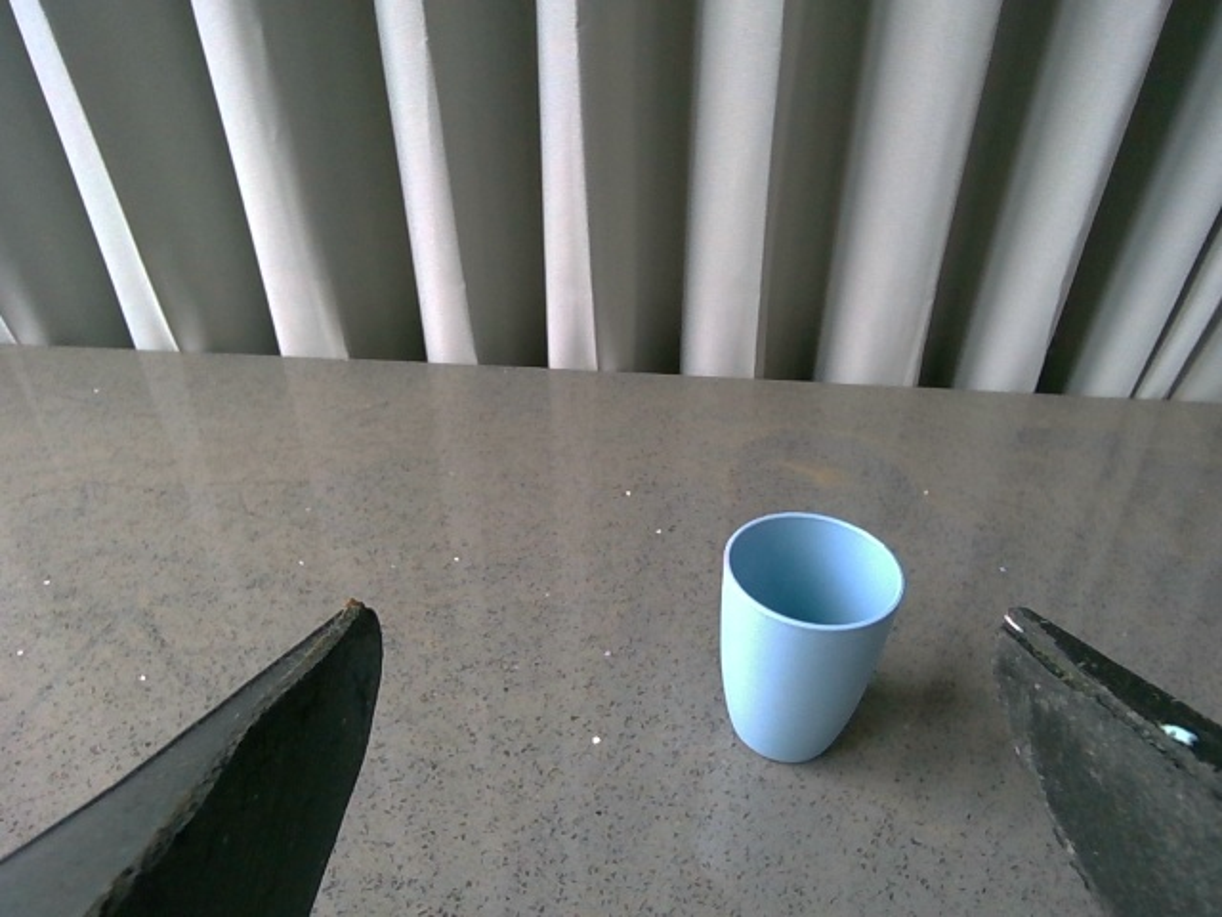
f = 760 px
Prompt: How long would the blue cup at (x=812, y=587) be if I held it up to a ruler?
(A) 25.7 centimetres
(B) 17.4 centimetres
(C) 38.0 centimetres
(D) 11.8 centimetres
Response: D

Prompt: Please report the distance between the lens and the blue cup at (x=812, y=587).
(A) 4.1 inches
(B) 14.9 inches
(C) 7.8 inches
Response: B

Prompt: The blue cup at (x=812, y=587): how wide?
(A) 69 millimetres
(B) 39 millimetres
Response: A

